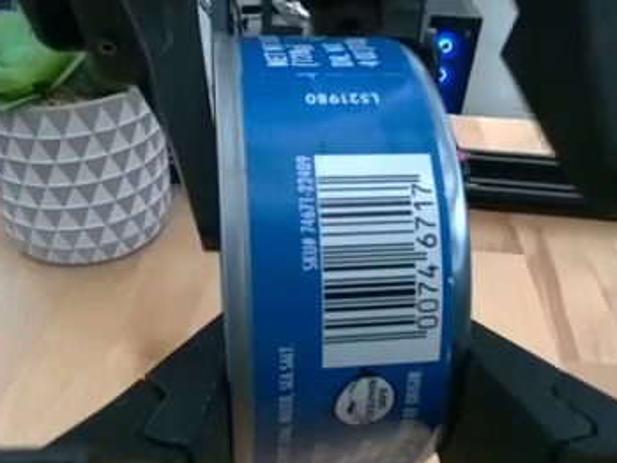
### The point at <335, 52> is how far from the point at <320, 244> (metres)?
My estimate is 0.035 m.

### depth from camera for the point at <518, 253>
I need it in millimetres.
The point at <518, 253> sits about 455 mm away.

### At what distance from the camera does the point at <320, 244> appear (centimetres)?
Depth: 7.6 cm.

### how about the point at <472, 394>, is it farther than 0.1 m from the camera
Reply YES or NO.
NO

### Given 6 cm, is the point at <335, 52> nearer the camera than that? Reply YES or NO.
NO

